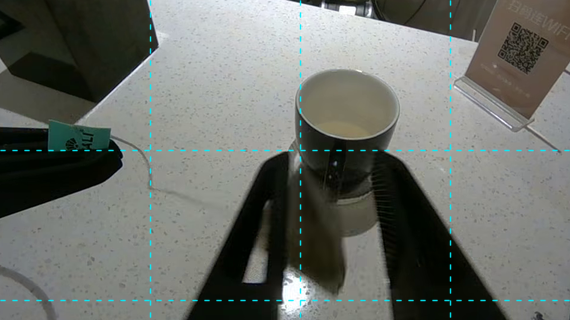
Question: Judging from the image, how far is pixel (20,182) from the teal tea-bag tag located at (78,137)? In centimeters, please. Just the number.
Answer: 2.5

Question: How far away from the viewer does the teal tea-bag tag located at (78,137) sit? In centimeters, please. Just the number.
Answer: 14.9

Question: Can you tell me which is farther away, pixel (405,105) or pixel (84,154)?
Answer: pixel (405,105)

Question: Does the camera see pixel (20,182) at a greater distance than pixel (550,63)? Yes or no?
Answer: No.

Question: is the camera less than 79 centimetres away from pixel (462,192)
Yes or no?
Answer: Yes.

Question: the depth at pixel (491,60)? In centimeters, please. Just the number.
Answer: 45.0

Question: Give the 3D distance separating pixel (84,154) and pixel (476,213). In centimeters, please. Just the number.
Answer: 35.0

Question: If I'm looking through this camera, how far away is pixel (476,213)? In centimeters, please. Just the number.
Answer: 36.9

